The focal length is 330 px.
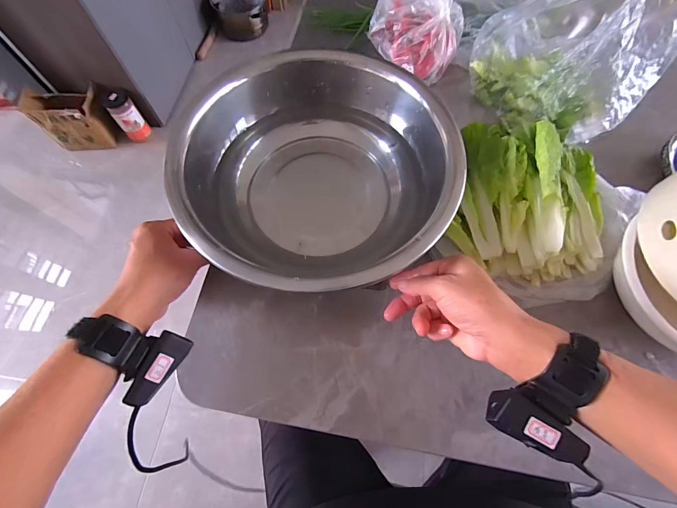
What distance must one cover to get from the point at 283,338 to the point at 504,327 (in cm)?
23.4

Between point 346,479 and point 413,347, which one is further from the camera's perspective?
point 346,479

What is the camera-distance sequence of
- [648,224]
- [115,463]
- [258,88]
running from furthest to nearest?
[115,463] → [258,88] → [648,224]

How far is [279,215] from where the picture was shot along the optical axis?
0.435 meters

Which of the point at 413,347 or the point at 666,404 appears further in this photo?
the point at 413,347

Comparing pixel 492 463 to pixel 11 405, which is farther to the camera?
pixel 492 463

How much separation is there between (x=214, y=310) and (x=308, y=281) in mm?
160

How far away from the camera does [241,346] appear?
0.381 m

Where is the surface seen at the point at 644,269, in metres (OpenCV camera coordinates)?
(0.333, 0.016, 0.358)

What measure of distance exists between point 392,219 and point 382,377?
192 millimetres

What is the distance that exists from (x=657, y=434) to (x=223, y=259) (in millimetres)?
363

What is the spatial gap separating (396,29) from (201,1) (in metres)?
1.521

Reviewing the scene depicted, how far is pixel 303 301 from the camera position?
0.402 meters

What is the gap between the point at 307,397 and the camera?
361 mm

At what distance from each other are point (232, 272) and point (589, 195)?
42.0cm

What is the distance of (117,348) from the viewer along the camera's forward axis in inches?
11.31

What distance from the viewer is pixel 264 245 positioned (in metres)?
0.394

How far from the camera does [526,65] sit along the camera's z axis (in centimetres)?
49.4

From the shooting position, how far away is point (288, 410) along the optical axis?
1.165ft

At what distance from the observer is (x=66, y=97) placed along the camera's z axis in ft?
4.345

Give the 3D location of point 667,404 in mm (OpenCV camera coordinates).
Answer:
(233, 106, 233)

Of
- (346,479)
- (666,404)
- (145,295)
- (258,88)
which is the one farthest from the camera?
(346,479)

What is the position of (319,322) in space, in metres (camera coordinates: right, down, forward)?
(-0.023, 0.081, 0.393)
